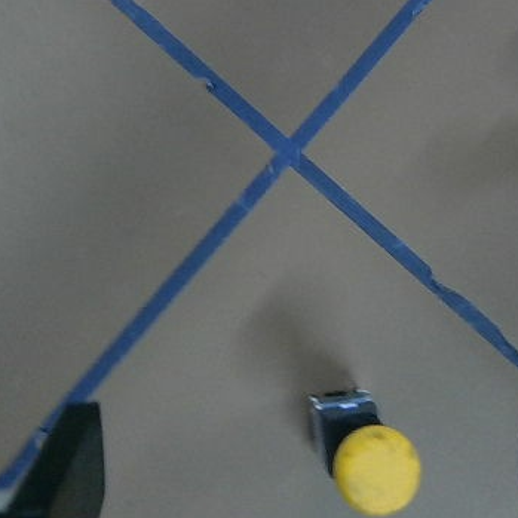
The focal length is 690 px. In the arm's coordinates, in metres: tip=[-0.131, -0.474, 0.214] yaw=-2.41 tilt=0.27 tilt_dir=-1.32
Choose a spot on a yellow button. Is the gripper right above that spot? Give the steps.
Yellow button: pixel (377, 468)
Going straight down, the gripper lands at: (231, 322)
Error right in the picture ~ 0.057 m
Error up in the picture ~ -0.056 m
Picture right, in the arm's axes = (cos(yaw), sin(yaw)) = (cos(-2.41), sin(-2.41)) = (-0.744, -0.668)
Picture up, in the arm's axes = (-sin(yaw), cos(yaw)) = (0.668, -0.744)
Move = error right * picture right + error up * picture up = 0.057 * (-0.744, -0.668) + (-0.056) * (0.668, -0.744) = (-0.080, 0.004) m
Target = tip + move = (-0.131, -0.474) + (-0.080, 0.004) = (-0.211, -0.470) m
Length of the move = sqrt((-0.080)**2 + 0.004**2) = 0.080 m
Lined up (within 0.02 m)? 0.080 >= 0.02, so no
